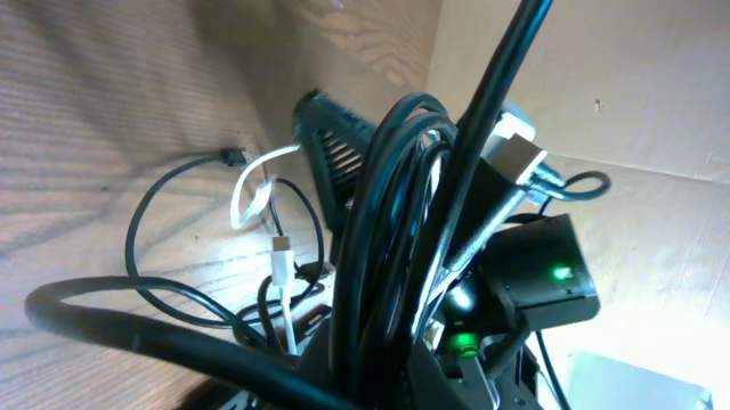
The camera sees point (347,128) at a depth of 201 millimetres.
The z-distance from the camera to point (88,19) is 202 millimetres.
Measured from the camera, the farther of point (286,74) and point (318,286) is point (318,286).
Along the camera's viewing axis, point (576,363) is 820 millimetres out.
